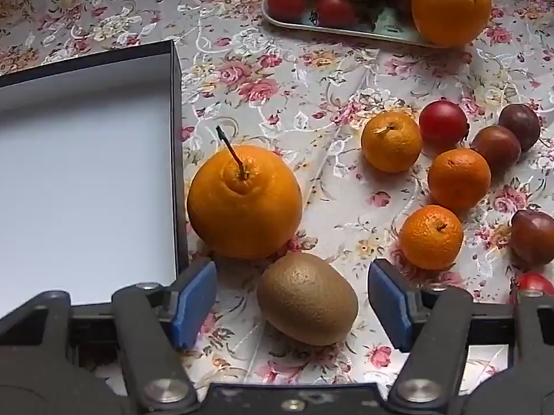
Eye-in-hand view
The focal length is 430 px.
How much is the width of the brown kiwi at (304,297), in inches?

about 2.1in

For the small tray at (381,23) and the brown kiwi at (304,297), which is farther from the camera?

the small tray

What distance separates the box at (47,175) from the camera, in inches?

about 11.4in

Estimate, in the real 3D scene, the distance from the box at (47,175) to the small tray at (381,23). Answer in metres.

about 0.312m

